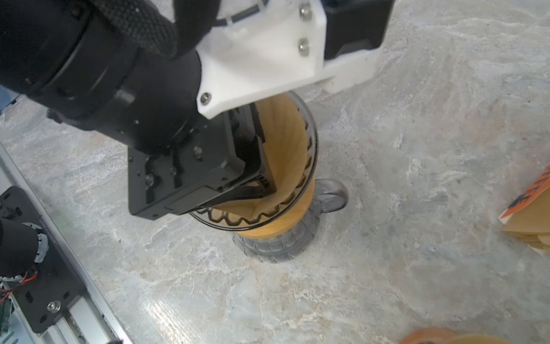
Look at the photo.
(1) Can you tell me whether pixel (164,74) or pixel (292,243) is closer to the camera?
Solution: pixel (164,74)
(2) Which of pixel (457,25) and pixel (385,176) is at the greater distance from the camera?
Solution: pixel (457,25)
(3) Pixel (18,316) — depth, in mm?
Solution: 366 mm
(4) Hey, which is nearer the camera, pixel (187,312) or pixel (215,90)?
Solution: pixel (215,90)
